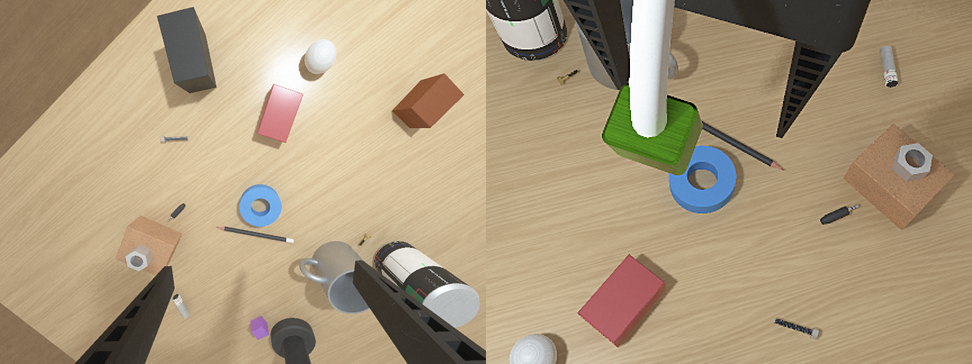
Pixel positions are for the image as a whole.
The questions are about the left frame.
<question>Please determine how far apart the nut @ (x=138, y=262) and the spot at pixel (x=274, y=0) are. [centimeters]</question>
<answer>About 43.8 centimeters.</answer>
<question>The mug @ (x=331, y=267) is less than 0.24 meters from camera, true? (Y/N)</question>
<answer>N.</answer>
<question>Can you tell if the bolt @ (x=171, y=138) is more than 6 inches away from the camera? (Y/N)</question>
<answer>Y.</answer>
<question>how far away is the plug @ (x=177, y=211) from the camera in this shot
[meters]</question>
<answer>About 0.340 meters.</answer>
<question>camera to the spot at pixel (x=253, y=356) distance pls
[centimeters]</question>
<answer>About 43.6 centimeters.</answer>
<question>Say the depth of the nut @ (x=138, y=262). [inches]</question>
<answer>About 12.6 inches.</answer>
